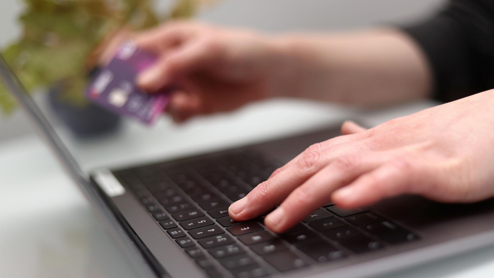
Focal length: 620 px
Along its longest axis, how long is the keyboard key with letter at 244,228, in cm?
About 1.7cm.
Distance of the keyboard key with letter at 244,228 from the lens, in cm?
About 29.3cm.
